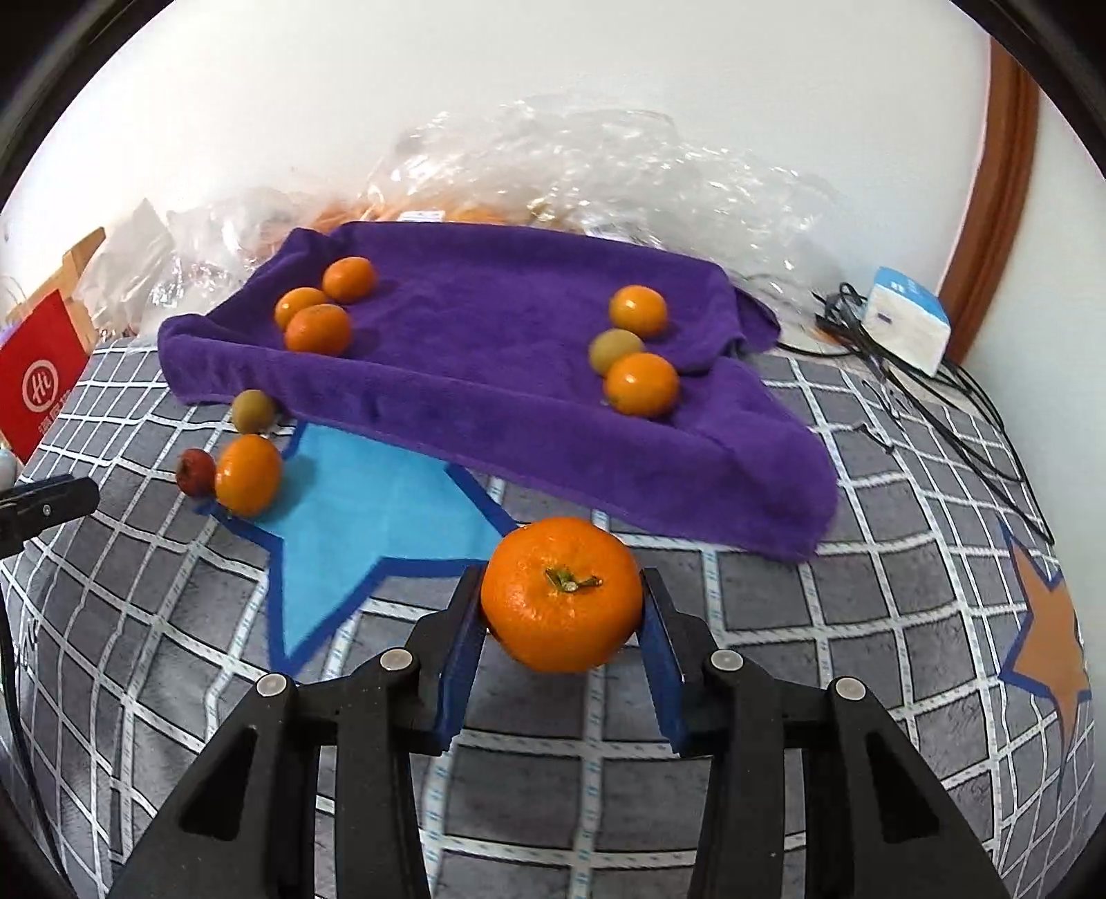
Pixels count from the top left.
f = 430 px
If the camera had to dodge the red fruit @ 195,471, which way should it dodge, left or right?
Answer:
Right
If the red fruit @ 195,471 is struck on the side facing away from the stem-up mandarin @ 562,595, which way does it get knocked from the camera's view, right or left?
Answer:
Right
